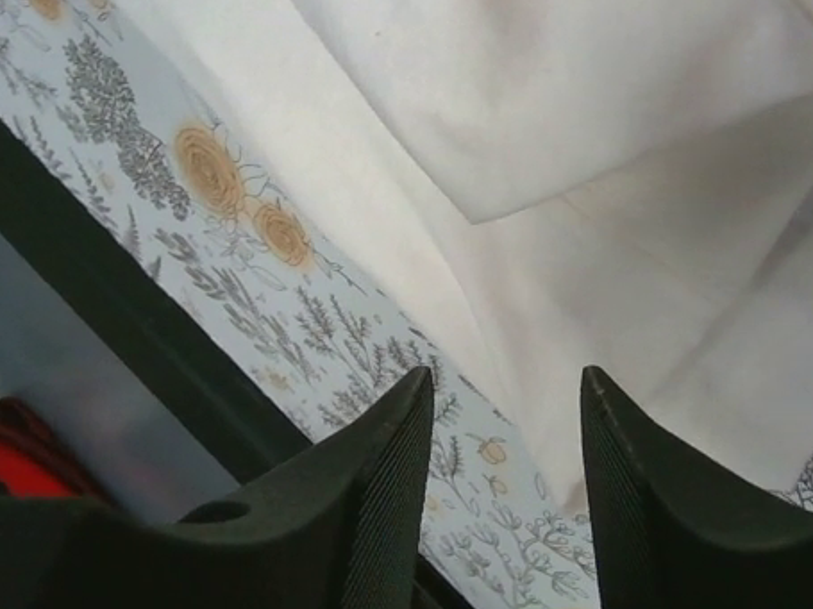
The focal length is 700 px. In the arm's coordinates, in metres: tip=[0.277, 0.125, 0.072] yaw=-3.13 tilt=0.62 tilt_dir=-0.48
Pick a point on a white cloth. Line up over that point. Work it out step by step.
White cloth: at (631, 274)
Where the gripper would land: (619, 263)
Offset right in the picture ≈ 0.003 m
Offset up in the picture ≈ -0.003 m
Picture right, in the arm's axes = (cos(yaw), sin(yaw)) = (cos(-3.13), sin(-3.13)) = (-1.000, -0.012)
Picture up, in the arm's axes = (-sin(yaw), cos(yaw)) = (0.012, -1.000)
Move = offset right × picture right + offset up × picture up = 0.003 × (-1.000, -0.012) + (-0.003) × (0.012, -1.000) = (-0.003, 0.003) m
New position = tip + move = (0.277, 0.125) + (-0.003, 0.003) = (0.274, 0.128) m
Length of the move = √((-0.003)² + 0.003²) = 0.004 m
Lined up before the move (within 0.02 m)? 0.004 < 0.02, so yes
